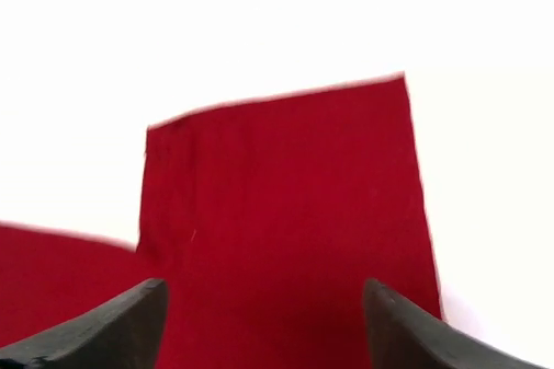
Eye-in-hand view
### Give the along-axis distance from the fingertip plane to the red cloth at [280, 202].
125 mm

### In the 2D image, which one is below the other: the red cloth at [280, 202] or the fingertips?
the fingertips

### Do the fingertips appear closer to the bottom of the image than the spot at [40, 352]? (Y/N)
N

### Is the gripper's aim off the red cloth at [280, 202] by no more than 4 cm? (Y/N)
N

